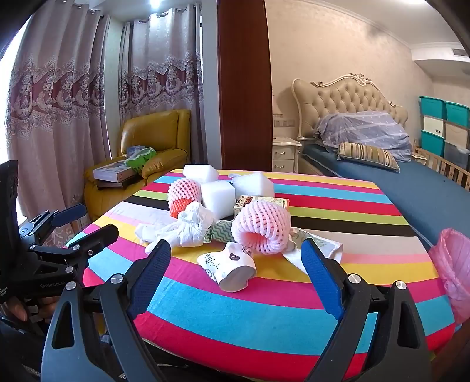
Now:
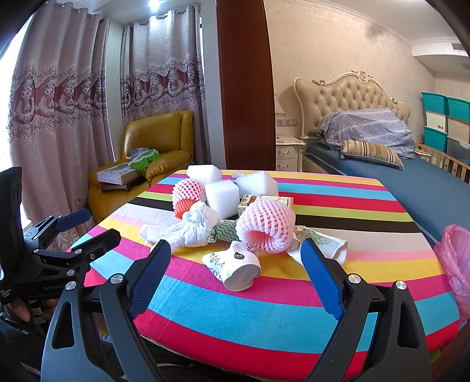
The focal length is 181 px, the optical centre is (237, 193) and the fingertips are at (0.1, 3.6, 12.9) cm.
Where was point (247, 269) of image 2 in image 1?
[242, 270]
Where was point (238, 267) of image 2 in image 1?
[233, 268]
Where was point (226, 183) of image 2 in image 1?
[222, 183]
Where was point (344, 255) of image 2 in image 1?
[339, 257]
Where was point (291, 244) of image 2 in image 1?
[287, 246]
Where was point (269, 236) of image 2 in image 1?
[264, 237]
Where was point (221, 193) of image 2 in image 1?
[216, 193]
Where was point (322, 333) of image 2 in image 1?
[317, 335]
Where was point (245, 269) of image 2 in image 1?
[240, 270]
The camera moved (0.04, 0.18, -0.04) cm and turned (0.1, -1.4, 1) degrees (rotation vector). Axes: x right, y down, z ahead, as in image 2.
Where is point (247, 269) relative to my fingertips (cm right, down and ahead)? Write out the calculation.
In image 1: (242, 270)
Lens distortion: small
Corrected for the turn = (242, 270) rotated by (-0.1, 1.4, -1) degrees = (248, 270)
Parallax in x = 248 − 247 = 1 px, too small to triangulate
Estimated depth ≈ 20.9 cm
Right of the camera ≈ 1.3 cm
Down from the camera ≈ 9.3 cm
Offset = (right, down, depth) − fingertips = (1.3, 9.3, 20.9) − (0.1, 3.6, 12.9) = (1.2, 5.7, 8.0) cm
Is that point where the fingertips would close? no
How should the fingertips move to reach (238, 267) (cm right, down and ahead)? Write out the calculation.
In image 1: (233, 268)
Lens distortion: small
Corrected for the turn = (233, 268) rotated by (-0.1, 1.4, -1) degrees = (239, 268)
Parallax in x = 239 − 238 = 1 px, too small to triangulate
Estimated depth ≈ 20.1 cm
Right of the camera ≈ 0.2 cm
Down from the camera ≈ 8.7 cm
Offset = (right, down, depth) − fingertips = (0.2, 8.7, 20.1) − (0.1, 3.6, 12.9) = (0.1, 5.1, 7.2) cm
Is that point where the fingertips would close? no
